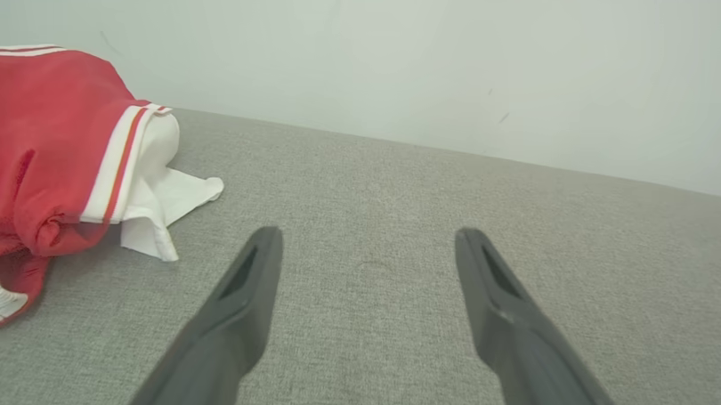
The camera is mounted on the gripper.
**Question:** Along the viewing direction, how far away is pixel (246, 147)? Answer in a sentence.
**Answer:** The camera sees pixel (246, 147) at a depth of 40.0 cm.

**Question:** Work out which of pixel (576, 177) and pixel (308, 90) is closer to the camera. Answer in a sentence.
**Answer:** When pixel (576, 177) and pixel (308, 90) are compared by distance to the camera, the closer is pixel (576, 177).

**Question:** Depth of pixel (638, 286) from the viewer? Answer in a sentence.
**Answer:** From the lens, pixel (638, 286) is about 30.5 cm away.

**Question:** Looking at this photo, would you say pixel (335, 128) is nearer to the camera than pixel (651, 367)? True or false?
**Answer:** false

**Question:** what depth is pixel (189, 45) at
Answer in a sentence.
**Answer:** The camera sees pixel (189, 45) at a depth of 61.5 cm.

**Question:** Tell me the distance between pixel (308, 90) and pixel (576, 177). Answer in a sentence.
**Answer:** The direct distance between pixel (308, 90) and pixel (576, 177) works out to 38.2 cm.

